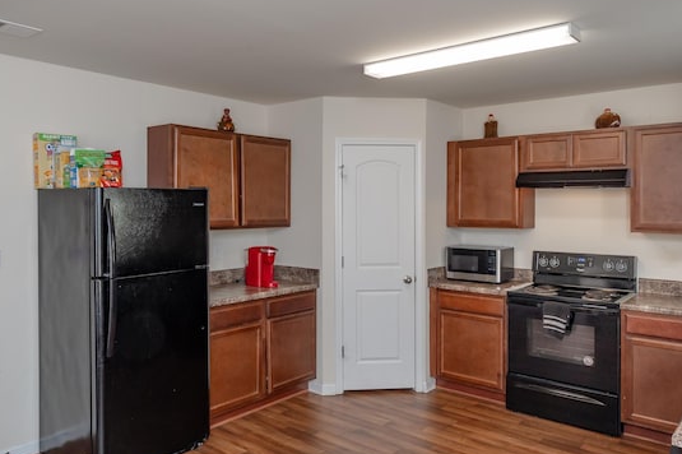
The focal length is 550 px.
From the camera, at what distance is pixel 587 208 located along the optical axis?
172 inches

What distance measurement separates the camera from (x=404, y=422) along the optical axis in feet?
12.6

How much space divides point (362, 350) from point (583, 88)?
2.62 meters

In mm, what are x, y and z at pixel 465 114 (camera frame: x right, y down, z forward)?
(1127, -1023, 4979)

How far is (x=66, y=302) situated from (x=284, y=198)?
75.5 inches

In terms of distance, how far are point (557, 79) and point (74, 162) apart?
3199 mm

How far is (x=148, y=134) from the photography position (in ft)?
12.4

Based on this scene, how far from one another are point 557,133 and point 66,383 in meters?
3.71

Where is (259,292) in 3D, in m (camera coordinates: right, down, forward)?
(-0.60, 0.48, 4.01)

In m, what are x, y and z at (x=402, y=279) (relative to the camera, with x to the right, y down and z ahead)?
(0.49, 0.43, 4.48)

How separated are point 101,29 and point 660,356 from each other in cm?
378

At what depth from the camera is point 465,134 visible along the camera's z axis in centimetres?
498

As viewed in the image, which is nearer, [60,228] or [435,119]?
[60,228]

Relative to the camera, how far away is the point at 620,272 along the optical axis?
4.15 m

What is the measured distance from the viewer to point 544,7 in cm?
244

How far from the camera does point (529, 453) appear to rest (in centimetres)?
342

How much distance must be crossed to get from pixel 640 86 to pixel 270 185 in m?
2.84

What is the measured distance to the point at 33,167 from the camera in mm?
3225

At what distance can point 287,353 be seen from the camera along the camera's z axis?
4.21 metres

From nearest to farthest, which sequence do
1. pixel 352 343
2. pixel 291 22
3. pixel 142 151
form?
pixel 291 22, pixel 142 151, pixel 352 343

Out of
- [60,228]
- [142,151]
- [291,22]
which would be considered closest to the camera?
[291,22]

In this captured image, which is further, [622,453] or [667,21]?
[622,453]
